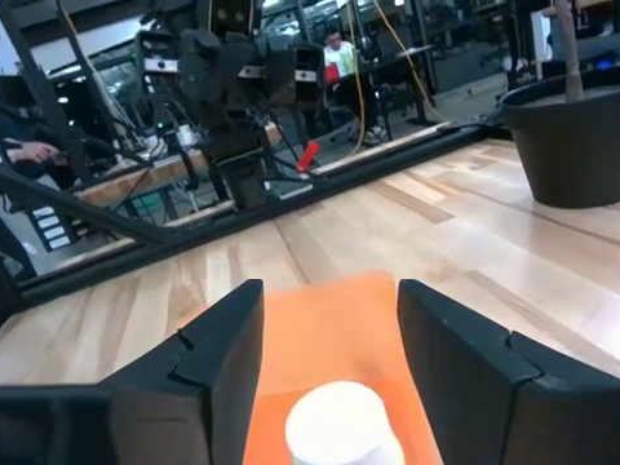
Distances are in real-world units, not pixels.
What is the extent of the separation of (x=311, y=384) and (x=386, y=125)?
3490 millimetres

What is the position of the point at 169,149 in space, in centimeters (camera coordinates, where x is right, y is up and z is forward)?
(-53.3, 31.6, 158.0)

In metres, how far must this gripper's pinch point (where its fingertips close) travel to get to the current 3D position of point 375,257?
0.304

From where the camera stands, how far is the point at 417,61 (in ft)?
11.878

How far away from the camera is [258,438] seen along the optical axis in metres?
0.243

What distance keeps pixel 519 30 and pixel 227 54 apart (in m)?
3.979

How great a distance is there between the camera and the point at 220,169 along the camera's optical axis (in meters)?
0.568

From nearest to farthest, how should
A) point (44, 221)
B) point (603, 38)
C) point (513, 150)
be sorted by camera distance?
point (513, 150)
point (44, 221)
point (603, 38)

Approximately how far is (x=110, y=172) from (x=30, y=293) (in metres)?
1.183

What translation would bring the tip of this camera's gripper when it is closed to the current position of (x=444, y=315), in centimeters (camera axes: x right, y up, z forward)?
(1.9, 0.2, -2.6)

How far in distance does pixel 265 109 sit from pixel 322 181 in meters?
0.200

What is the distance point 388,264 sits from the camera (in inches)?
15.25

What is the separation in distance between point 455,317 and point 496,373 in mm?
19

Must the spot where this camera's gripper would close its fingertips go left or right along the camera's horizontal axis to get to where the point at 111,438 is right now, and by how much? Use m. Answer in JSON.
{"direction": "left", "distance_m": 0.024}

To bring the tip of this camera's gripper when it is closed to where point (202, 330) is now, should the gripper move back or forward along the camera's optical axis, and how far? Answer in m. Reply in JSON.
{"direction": "back", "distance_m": 0.033}

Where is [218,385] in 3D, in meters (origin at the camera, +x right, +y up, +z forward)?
(-0.015, -0.024, 0.066)

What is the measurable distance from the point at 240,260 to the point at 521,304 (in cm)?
30.9

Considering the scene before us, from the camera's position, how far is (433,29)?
12.468 ft

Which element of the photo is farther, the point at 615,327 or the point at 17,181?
the point at 17,181

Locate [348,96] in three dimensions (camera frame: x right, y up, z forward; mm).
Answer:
(314, 1134, 3514)

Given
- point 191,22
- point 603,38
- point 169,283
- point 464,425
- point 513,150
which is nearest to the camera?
point 464,425

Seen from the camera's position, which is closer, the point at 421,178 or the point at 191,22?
the point at 191,22

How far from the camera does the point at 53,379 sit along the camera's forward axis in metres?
0.372

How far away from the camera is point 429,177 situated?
1.844ft

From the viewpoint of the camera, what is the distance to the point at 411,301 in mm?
96

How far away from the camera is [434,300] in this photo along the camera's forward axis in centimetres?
9.1
